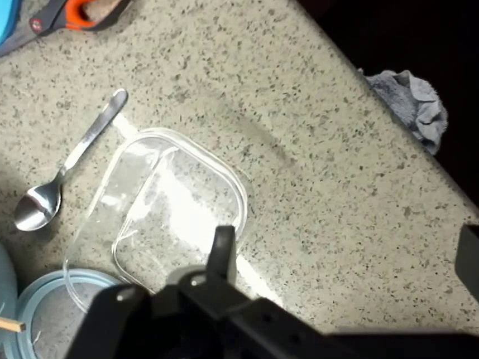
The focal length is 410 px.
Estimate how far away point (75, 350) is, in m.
0.087
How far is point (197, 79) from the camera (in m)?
0.389
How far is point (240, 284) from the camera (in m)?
0.416
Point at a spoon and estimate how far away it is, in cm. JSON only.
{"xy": [38, 205], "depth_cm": 42.4}
